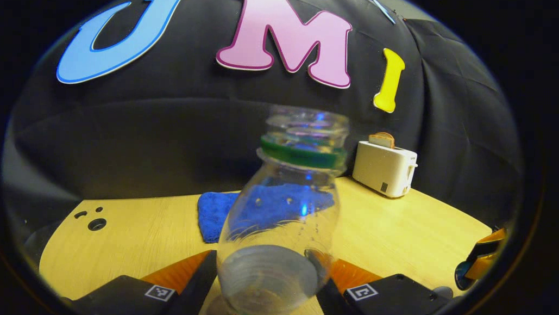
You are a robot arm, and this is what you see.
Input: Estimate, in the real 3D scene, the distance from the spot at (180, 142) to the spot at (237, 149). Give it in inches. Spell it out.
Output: Five inches
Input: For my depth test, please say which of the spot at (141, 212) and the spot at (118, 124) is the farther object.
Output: The spot at (141, 212)
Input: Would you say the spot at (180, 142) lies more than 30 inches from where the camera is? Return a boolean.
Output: False
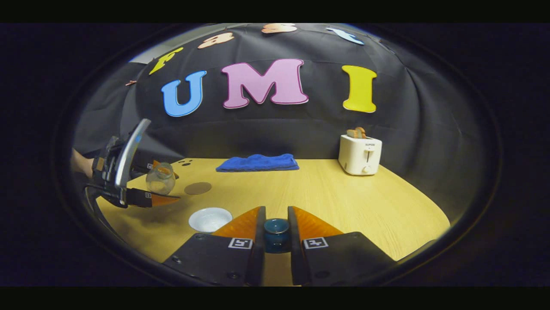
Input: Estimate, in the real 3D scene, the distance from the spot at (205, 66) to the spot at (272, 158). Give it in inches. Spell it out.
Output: Twenty-seven inches
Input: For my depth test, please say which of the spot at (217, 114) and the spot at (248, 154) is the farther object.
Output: The spot at (248, 154)
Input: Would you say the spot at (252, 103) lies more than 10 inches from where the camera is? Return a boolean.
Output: True
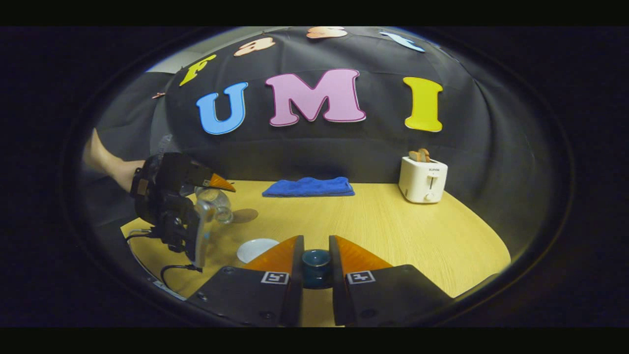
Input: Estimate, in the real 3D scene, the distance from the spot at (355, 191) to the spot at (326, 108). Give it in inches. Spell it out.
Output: Fifteen inches
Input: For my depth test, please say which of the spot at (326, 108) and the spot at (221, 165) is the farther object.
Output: The spot at (221, 165)
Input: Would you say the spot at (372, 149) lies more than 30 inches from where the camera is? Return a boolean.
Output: False
